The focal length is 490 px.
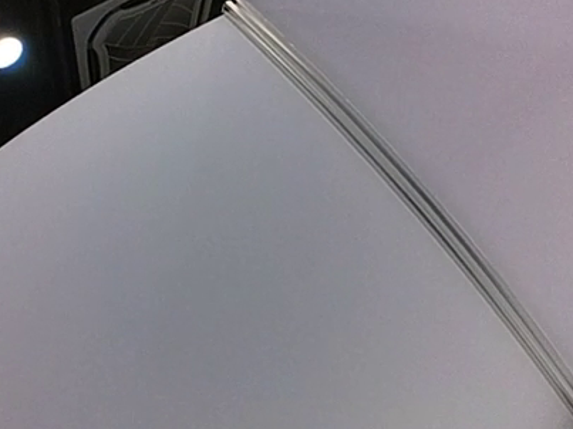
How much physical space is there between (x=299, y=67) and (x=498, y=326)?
52.6cm

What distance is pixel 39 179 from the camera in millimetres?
607

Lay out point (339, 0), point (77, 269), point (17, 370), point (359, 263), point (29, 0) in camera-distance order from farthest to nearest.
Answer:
point (29, 0) → point (359, 263) → point (339, 0) → point (77, 269) → point (17, 370)

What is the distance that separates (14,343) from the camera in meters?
0.526

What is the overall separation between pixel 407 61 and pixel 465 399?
49.4 centimetres

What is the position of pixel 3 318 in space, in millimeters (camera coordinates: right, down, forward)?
(-359, 125, 532)

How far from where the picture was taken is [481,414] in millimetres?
658

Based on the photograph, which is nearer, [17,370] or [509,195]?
[17,370]

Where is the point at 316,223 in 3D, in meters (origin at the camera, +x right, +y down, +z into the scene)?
(0.043, 0.013, 0.693)

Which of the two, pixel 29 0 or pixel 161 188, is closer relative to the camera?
pixel 161 188

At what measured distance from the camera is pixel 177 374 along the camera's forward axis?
0.569 m

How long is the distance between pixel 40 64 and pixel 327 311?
247.3 centimetres

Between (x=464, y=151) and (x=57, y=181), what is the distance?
21.80 inches

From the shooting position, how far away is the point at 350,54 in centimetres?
67.9

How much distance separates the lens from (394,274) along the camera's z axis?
0.699m

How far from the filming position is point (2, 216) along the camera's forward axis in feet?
1.886

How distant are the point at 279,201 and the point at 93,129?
11.34 inches

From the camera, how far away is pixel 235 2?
2.547 feet

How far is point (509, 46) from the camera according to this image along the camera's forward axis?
47.9 centimetres

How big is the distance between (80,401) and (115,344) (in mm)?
85

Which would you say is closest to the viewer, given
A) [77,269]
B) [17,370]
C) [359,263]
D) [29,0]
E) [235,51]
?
[17,370]

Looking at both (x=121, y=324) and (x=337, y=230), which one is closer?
(x=121, y=324)

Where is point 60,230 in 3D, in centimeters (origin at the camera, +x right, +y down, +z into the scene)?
(-29.6, 1.7, 59.1)
